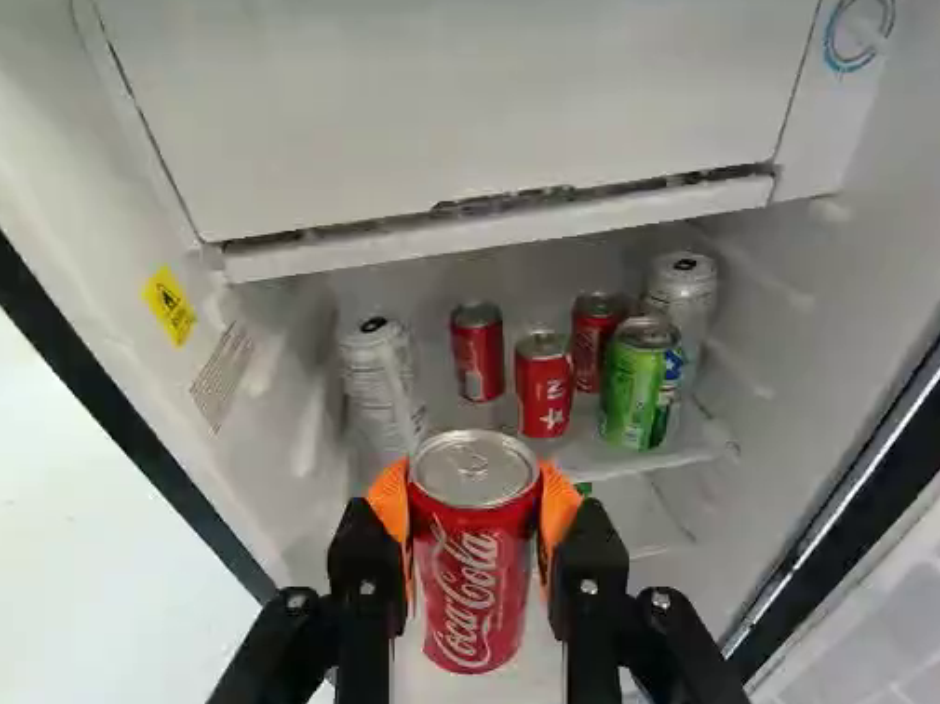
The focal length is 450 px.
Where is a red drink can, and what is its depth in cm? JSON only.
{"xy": [542, 360], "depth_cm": 40.8}
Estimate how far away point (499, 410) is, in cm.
51.9
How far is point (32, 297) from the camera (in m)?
0.169
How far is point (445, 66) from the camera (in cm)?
20.0
